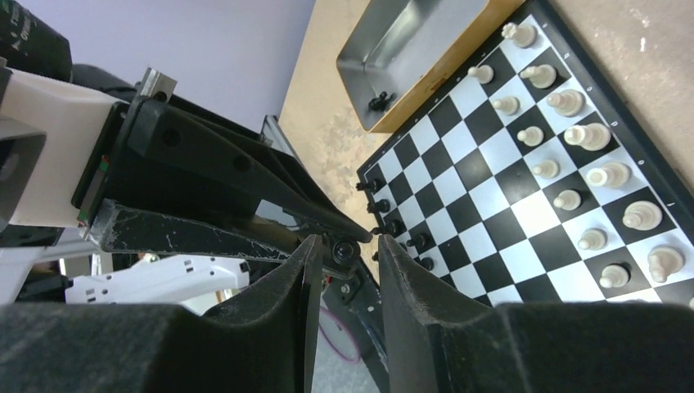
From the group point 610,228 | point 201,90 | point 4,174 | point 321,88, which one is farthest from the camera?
point 201,90

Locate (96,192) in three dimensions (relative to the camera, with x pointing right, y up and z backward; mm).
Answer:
(-105, 4, -144)

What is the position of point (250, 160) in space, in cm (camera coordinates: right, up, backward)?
(-4.8, 1.9, -16.6)

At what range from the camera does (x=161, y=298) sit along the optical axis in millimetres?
418

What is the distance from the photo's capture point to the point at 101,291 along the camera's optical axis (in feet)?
1.298

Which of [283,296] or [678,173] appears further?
[678,173]

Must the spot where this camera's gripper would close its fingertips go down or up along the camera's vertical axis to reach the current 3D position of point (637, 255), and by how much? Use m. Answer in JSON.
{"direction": "down", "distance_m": 0.022}

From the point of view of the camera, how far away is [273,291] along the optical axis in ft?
0.273

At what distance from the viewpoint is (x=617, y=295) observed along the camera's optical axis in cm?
25.8

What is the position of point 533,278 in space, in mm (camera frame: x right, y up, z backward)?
(156, -66, -306)

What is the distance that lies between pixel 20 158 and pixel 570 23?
35.1 cm

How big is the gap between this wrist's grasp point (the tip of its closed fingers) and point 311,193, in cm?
7.1

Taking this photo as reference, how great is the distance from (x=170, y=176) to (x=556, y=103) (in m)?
0.263

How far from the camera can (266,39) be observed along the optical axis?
58.7 centimetres

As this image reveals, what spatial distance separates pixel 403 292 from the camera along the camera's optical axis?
0.272 feet

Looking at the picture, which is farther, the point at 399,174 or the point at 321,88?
the point at 321,88

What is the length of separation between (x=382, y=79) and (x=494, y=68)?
6.44 inches

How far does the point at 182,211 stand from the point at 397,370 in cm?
12.6

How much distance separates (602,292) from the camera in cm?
26.5

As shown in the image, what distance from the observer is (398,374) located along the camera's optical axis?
8.4 centimetres

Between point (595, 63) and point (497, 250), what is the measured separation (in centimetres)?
17.0

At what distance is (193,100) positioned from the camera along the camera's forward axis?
607 mm

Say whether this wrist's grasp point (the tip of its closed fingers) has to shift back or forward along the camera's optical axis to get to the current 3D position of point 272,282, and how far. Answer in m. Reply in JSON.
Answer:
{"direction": "back", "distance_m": 0.059}

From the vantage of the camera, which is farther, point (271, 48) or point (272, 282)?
point (271, 48)

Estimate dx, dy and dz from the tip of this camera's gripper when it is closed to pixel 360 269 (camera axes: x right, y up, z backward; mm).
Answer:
(12, -84, -373)

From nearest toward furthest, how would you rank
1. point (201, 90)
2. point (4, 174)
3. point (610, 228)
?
point (4, 174) < point (610, 228) < point (201, 90)

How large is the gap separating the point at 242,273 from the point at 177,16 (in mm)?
374
